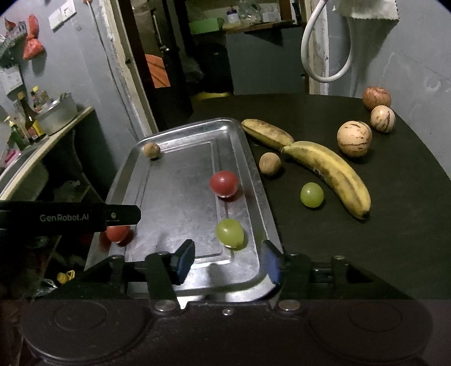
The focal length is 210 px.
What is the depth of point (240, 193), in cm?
25.0
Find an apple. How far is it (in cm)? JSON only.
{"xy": [376, 98], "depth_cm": 32.0}
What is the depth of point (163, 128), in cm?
100.1
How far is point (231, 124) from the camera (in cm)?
34.9
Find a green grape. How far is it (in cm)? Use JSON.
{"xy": [230, 232], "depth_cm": 19.3}
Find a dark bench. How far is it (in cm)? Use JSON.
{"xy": [366, 239], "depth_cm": 17.8}
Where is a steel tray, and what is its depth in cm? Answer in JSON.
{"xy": [253, 180], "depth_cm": 23.9}
